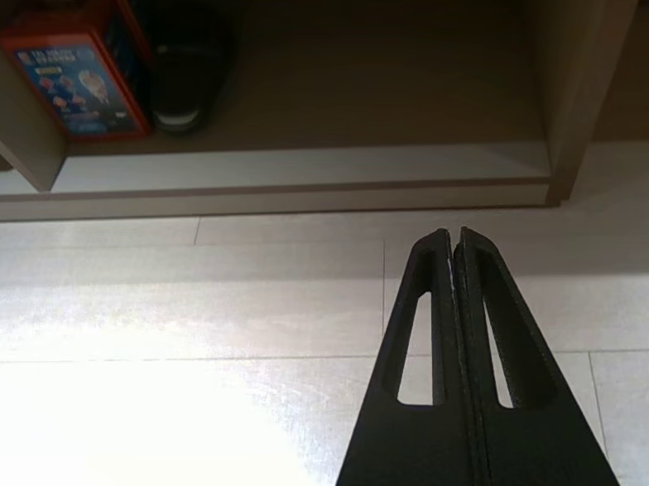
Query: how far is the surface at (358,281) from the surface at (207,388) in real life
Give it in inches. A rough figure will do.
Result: Roughly 10 inches in a straight line.
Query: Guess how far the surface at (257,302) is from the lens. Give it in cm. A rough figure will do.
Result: That's 84 centimeters.
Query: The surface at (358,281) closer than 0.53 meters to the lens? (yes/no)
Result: No.
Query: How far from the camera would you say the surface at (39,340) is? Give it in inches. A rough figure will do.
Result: About 34 inches from the camera.
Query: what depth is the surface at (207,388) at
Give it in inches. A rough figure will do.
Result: Around 31 inches.
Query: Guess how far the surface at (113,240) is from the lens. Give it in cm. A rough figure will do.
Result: Its depth is about 94 centimeters.
